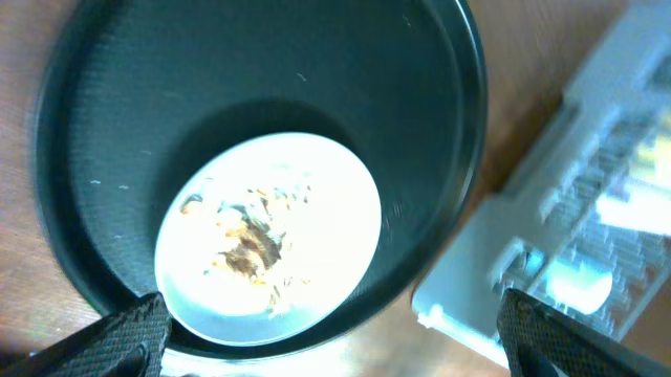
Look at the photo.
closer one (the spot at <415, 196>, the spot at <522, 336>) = the spot at <522, 336>
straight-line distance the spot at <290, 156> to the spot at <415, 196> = 156mm
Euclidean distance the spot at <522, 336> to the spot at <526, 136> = 402mm
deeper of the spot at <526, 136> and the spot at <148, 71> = the spot at <526, 136>
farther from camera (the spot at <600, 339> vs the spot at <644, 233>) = the spot at <644, 233>
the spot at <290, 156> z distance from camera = 258mm
